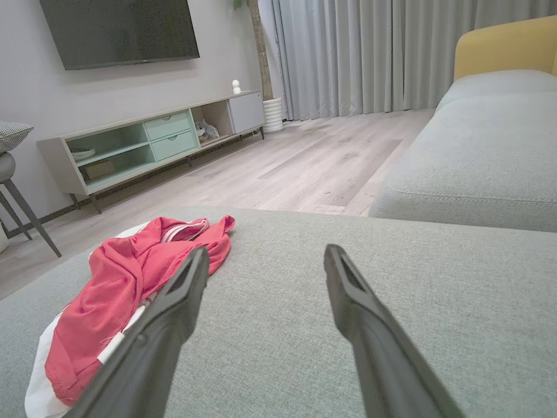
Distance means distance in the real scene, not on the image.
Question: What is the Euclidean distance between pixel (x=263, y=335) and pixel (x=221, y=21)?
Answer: 11.1 ft

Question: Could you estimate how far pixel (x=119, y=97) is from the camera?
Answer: 7.1 ft

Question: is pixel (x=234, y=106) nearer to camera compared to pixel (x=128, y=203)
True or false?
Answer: False

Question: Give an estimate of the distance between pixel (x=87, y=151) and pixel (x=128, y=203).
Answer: 1.4 ft

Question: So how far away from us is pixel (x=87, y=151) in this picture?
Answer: 6.0 ft

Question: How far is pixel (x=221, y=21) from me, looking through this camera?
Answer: 9.6 ft

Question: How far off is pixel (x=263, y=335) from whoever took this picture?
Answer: 0.7 ft

